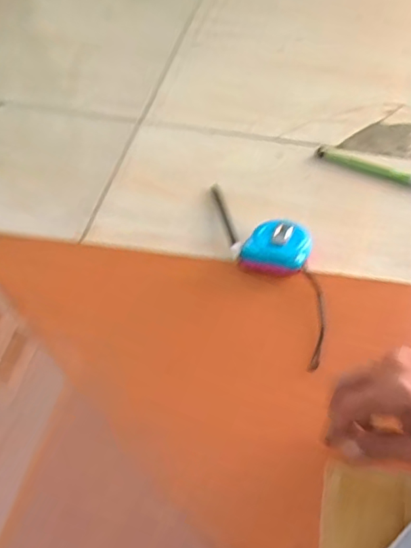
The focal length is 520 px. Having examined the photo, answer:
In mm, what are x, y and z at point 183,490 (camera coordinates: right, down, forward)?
(-16, 197, 476)

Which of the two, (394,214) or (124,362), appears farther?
(394,214)

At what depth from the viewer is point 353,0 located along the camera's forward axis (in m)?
0.840

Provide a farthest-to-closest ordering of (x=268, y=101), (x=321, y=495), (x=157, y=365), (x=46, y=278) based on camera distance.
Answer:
(x=268, y=101) → (x=46, y=278) → (x=157, y=365) → (x=321, y=495)

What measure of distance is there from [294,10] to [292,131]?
0.966ft

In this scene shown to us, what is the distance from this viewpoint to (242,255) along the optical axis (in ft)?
1.871

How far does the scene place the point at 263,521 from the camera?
0.456 meters

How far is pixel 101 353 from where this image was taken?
0.567 meters

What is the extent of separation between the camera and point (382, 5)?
82.7 centimetres

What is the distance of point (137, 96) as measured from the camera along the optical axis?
2.556 ft

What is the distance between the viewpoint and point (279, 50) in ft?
2.639

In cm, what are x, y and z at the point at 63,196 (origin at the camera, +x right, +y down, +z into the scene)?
(-17.3, -9.7, 69.9)

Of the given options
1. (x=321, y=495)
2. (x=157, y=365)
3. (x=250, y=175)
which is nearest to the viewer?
(x=321, y=495)

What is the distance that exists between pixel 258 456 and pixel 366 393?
0.148 metres

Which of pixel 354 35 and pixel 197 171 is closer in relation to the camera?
pixel 197 171

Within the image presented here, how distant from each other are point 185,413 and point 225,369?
60 mm

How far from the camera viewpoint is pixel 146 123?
2.464 feet

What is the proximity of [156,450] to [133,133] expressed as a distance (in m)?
0.434

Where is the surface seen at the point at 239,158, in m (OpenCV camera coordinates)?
(0.050, -0.154, 0.697)

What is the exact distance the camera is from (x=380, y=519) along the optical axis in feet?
1.418

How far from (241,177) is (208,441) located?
33.8 cm

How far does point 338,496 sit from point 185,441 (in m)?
0.151

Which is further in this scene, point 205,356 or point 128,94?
point 128,94
